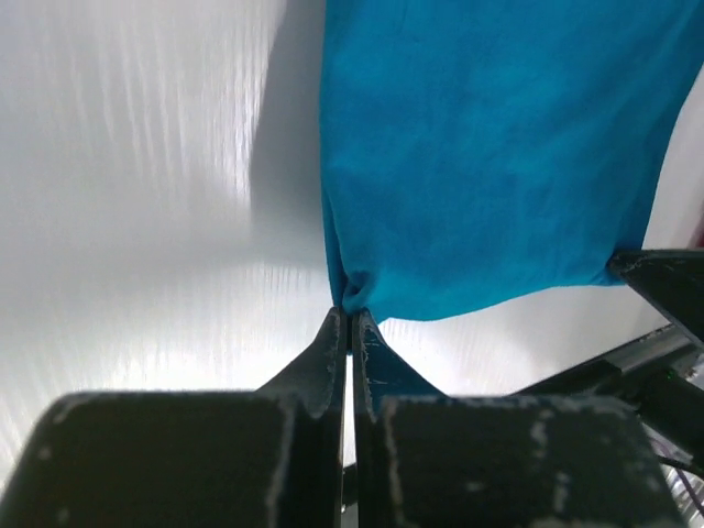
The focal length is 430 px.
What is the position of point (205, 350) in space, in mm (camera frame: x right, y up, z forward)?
(-57, -34, 164)

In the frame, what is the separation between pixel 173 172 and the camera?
5.10 inches

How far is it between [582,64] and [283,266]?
0.162 m

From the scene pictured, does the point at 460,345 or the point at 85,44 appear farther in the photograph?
the point at 460,345

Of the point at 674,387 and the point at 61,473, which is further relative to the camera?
the point at 674,387

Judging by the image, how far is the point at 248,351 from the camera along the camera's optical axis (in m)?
0.175

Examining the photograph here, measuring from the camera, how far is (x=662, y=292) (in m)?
0.241

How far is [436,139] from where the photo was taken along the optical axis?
0.550ft

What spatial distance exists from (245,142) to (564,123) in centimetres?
15.3

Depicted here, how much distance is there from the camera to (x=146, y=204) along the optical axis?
13.0 centimetres

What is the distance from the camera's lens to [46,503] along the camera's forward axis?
29mm

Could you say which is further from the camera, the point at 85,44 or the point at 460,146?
the point at 460,146

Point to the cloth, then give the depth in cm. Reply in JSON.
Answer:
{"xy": [484, 154], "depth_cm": 18.5}

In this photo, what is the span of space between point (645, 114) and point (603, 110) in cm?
3.9

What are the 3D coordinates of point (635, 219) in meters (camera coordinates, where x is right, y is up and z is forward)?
(0.172, 0.027, 0.258)

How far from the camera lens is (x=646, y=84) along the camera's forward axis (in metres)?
0.221

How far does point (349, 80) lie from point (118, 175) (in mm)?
77

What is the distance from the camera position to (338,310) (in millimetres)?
140
